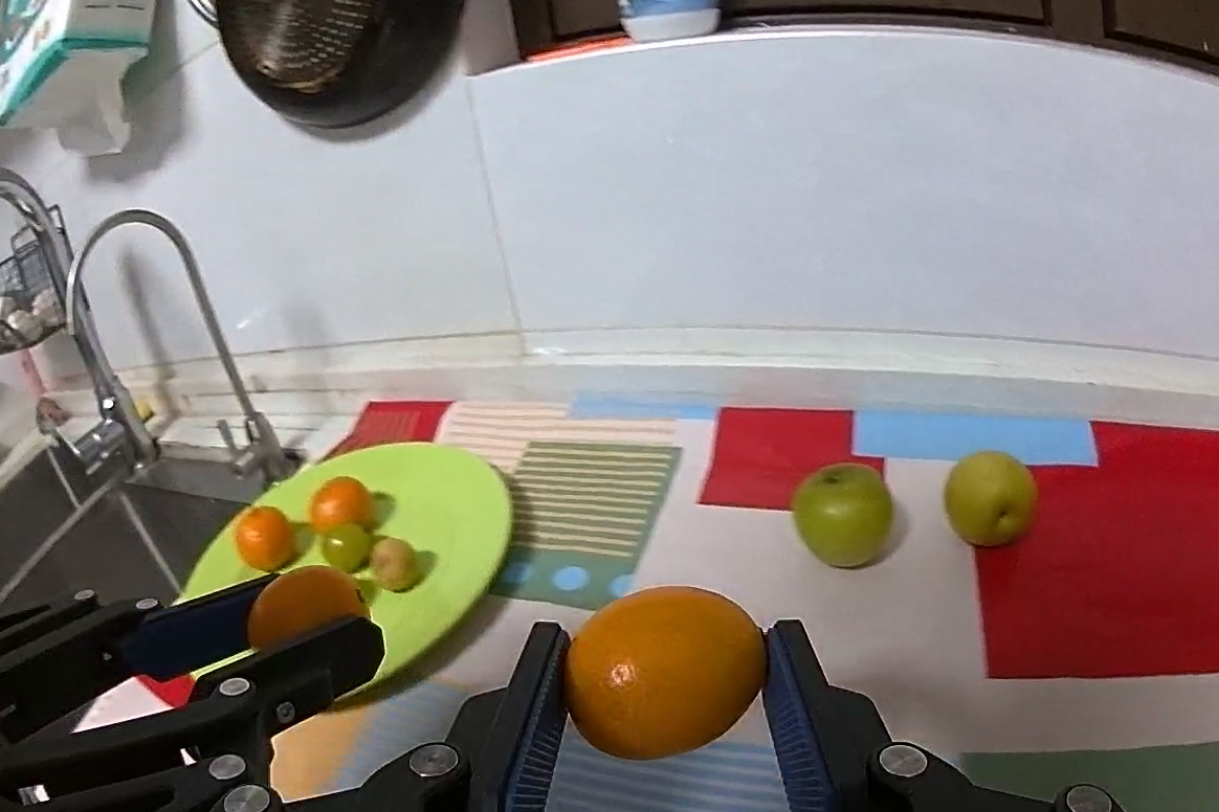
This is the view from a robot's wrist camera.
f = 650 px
If the green apple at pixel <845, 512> were spun around to face directly away from the green tomato at pixel <345, 545>, which side of the picture would it be facing, right or left?
A) left B) right
Answer: B
Is a small rightward camera yaw a good way to centre the green apple?
A) yes B) no
Answer: A
Suppose the green tomato at pixel <345, 545> gets bumped rightward in the photo. Does that move it toward the centre?
A) yes B) no
Answer: A
